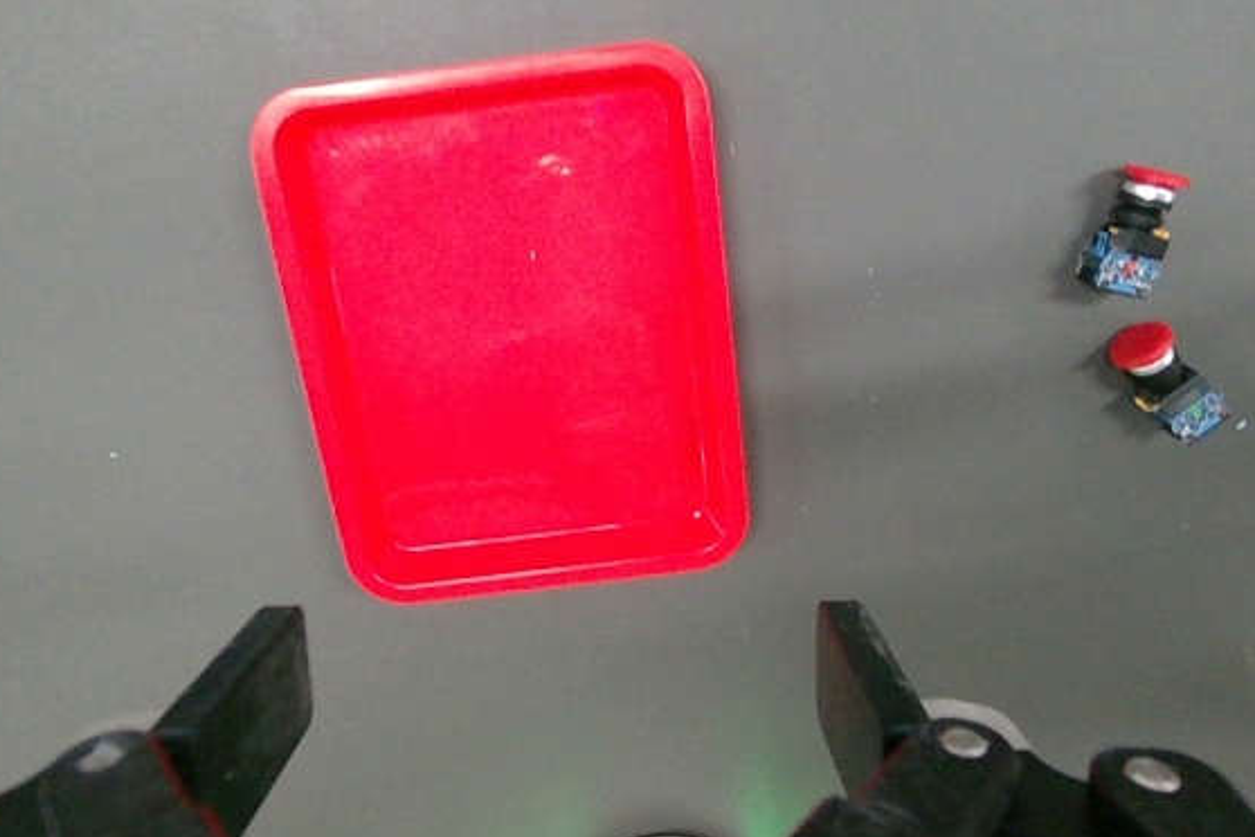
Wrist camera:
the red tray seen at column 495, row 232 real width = 26.7 centimetres
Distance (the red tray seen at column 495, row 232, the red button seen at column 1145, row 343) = 41.2 centimetres
